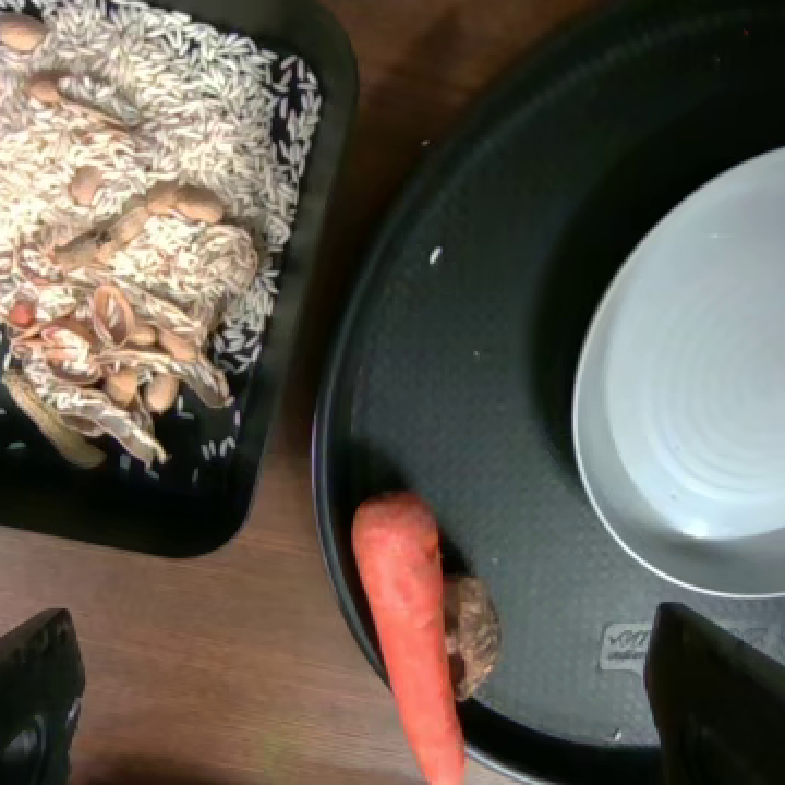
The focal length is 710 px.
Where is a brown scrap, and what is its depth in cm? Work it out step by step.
Position in the image: (476, 635)
Edge pixels: (472, 576), (472, 694)
Apparent span = 694 - 576 = 118 px
True span: about 5.0 cm
Depth = focal length * true span / apparent span = 710 * 5.0 / 118 = 30.1 cm
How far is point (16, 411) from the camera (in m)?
0.266
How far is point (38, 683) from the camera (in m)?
0.084
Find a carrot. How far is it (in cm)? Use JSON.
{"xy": [408, 633], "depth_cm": 26.9}
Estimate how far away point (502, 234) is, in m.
0.265
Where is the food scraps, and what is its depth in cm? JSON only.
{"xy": [86, 240], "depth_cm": 23.6}
